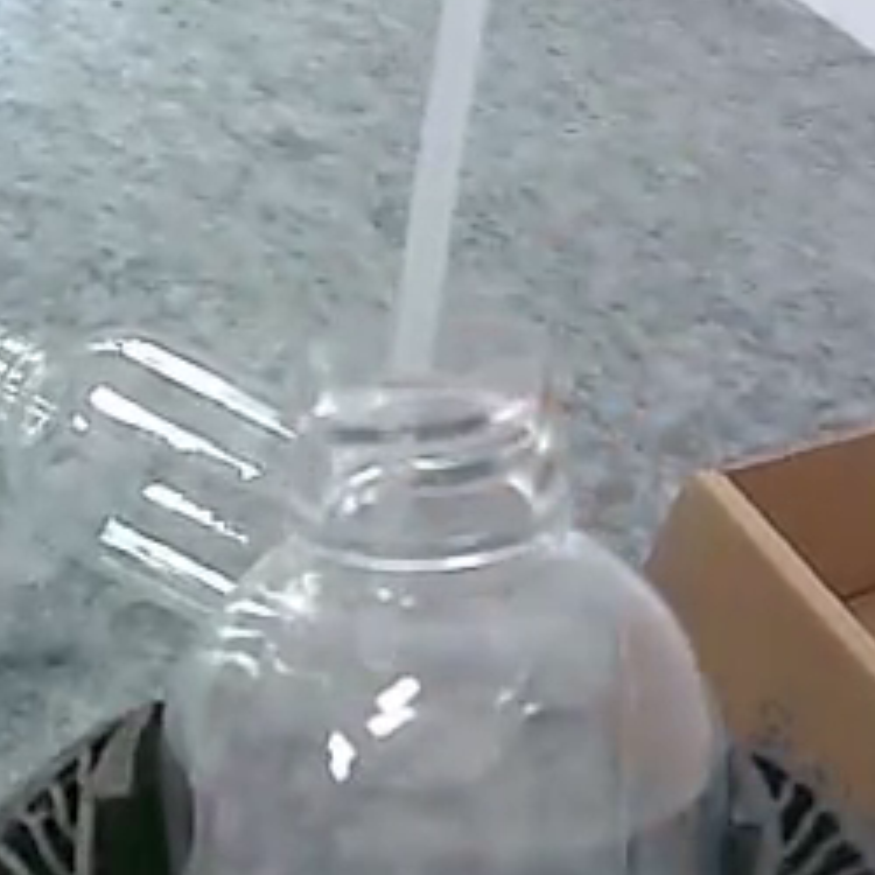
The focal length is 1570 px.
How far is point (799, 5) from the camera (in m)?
0.57
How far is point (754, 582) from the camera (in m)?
0.24
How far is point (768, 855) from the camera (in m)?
0.11
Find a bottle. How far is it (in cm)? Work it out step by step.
Location: (442, 729)
Endpoints: (194, 822), (722, 822)
Apparent size = 722 − 194 = 528 px
Physical size ≈ 4.0 cm
Distance from the camera = focal length × physical size ÷ apparent size = 1570 × 4.0 ÷ 528 = 11.9 cm
